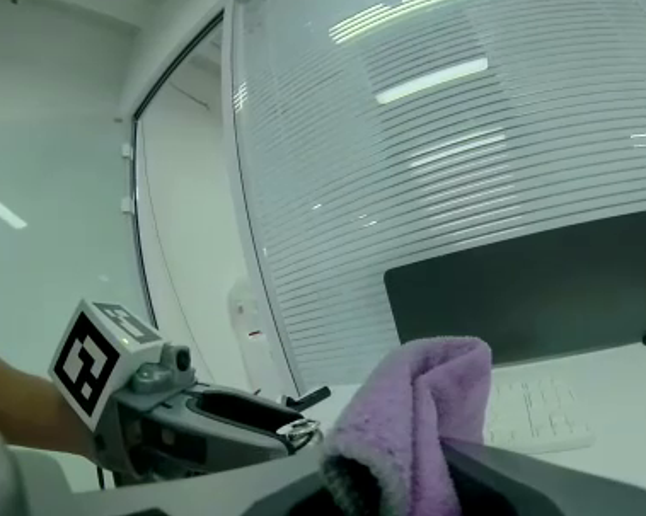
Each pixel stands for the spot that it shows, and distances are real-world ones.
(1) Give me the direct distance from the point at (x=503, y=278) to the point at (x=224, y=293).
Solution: roughly 80.0 inches
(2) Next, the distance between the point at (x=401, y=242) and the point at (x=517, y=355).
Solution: roughly 13.4 inches
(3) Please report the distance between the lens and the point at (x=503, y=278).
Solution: roughly 15.4 inches
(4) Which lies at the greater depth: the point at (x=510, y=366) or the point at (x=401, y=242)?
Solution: the point at (x=401, y=242)
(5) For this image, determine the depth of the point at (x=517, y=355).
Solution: roughly 14.6 inches
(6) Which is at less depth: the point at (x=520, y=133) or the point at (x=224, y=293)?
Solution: the point at (x=520, y=133)
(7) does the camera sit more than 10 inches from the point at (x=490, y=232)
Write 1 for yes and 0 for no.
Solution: 1
